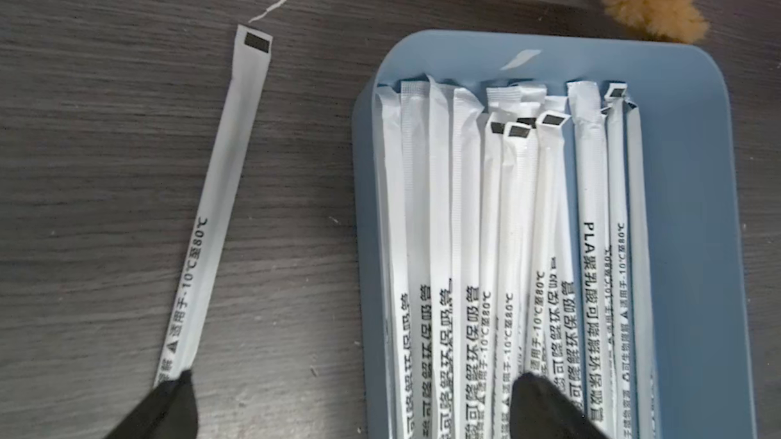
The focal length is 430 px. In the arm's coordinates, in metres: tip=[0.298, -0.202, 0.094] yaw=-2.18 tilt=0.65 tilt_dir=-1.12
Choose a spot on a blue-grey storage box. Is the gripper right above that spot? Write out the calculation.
Blue-grey storage box: at (673, 79)
Spot straight below the gripper: (272, 319)
Gap right in the picture ≈ 0.192 m
Gap up in the picture ≈ 0.099 m
Picture right, in the arm's axes = (cos(yaw), sin(yaw)) = (cos(-2.18), sin(-2.18)) = (-0.572, -0.820)
Picture up, in the arm's axes = (-sin(yaw), cos(yaw)) = (0.820, -0.572)
Move = gap right · picture right + gap up · picture up = 0.192 · (-0.572, -0.820) + 0.099 · (0.820, -0.572) = (-0.029, -0.214) m
Target = tip + move = (0.298, -0.202) + (-0.029, -0.214) = (0.269, -0.416) m
Length of the move = √((-0.029)² + (-0.214)²) = 0.216 m
Lined up (within 0.02 m)? 0.216 ≥ 0.02, so no
